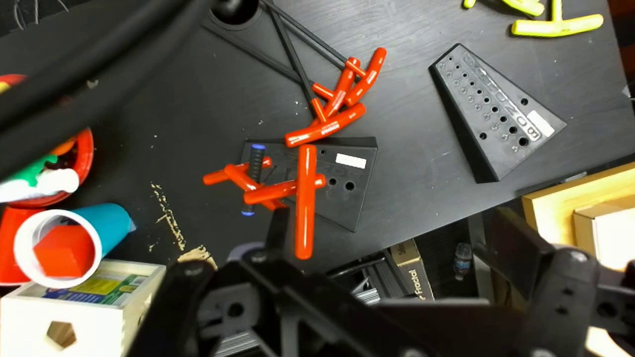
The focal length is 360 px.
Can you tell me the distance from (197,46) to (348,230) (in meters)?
0.359

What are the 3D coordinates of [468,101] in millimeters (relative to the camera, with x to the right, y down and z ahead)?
(220, -115, 540)

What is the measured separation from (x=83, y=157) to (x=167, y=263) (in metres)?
0.198

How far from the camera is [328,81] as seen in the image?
1.796 ft

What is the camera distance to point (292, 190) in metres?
0.345

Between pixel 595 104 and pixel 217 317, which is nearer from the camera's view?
pixel 217 317

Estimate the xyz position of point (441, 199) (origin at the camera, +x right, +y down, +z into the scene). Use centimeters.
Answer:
(19.5, 3.2, 58.6)

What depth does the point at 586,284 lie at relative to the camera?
0.311ft

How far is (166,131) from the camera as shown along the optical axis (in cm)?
54.6

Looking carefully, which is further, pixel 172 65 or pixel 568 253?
pixel 172 65

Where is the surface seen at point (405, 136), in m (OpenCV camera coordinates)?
(0.132, -0.066, 0.568)

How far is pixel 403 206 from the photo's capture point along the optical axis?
0.585m

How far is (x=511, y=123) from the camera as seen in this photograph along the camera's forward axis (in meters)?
0.534

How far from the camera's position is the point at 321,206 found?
544 mm

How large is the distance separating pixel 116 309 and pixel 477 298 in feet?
4.321

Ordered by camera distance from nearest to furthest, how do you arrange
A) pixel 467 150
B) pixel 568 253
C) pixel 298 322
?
pixel 298 322 < pixel 568 253 < pixel 467 150

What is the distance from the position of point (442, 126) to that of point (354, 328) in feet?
1.758

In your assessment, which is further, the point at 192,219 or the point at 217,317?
the point at 192,219

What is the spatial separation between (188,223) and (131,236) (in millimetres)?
90

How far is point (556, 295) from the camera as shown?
3.54 inches

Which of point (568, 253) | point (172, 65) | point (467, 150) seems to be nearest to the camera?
point (568, 253)

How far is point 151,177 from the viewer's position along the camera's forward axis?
1.819ft

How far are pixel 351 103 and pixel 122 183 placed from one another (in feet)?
1.200
